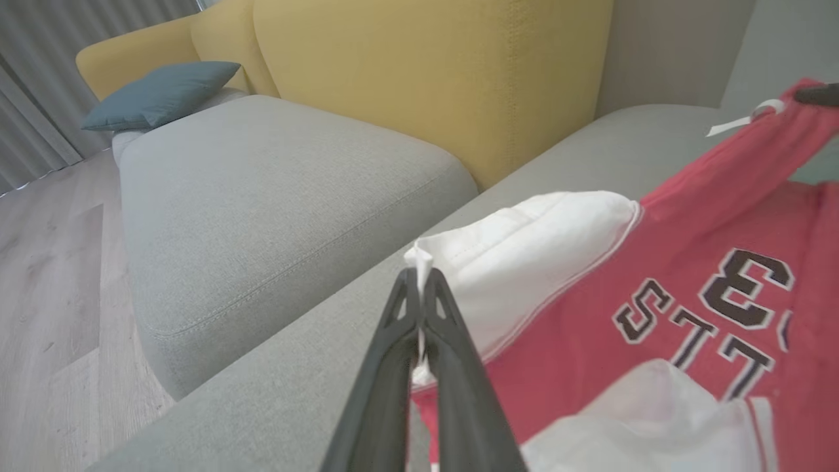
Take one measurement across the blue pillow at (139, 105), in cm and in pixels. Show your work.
Physical size ≈ 65.5 cm
Edge pixels: (83, 129), (238, 64)
Apparent size = √((238 - 83)² + (129 - 64)²) = 168 px
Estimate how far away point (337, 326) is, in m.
0.285
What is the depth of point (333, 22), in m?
0.729
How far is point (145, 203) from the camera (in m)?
0.599
